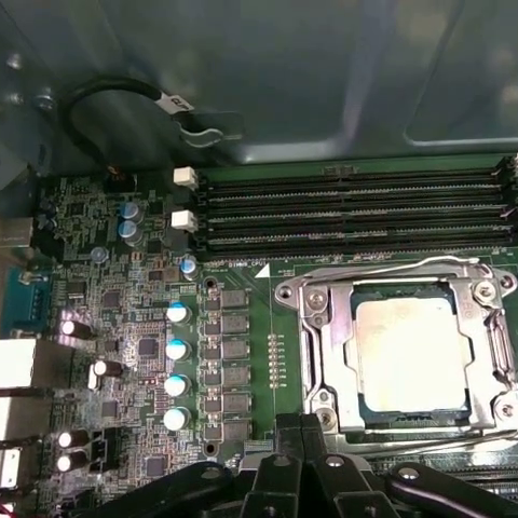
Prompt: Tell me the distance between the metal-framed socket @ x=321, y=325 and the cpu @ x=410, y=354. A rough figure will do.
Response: Roughly 4 centimetres in a straight line.

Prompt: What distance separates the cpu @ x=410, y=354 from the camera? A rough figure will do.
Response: It's roughly 17 centimetres from the lens.

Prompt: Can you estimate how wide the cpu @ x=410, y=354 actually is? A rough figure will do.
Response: I'd estimate 4 centimetres.

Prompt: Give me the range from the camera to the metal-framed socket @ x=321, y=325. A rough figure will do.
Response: About 17 centimetres.

